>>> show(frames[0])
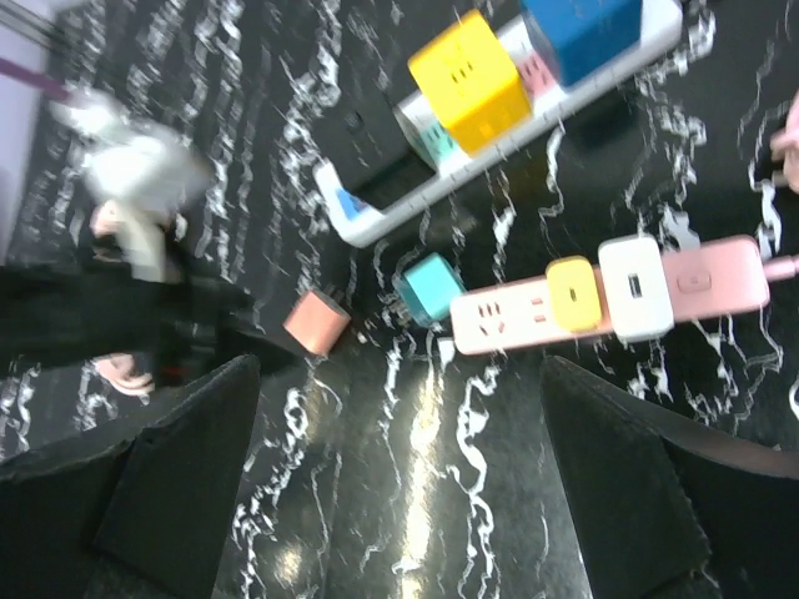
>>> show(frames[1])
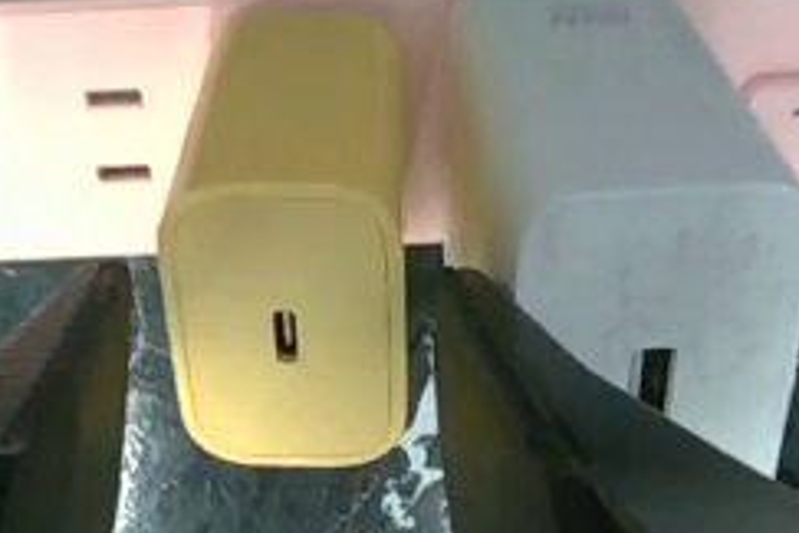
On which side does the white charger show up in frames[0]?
Right

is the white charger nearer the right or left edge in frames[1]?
Right

